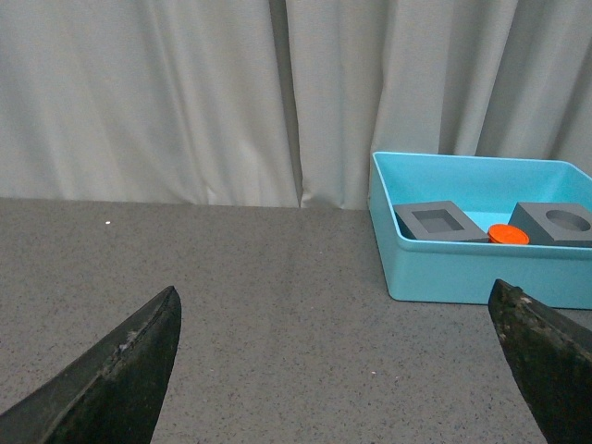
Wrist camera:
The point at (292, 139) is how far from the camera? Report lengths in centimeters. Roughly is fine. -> about 59 cm
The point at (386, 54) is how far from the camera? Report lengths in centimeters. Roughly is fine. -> about 50 cm
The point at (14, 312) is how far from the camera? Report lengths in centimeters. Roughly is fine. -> about 43 cm
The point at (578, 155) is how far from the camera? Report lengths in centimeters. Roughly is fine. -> about 60 cm
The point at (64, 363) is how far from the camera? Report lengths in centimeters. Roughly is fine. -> about 38 cm
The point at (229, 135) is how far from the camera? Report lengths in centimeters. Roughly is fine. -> about 59 cm
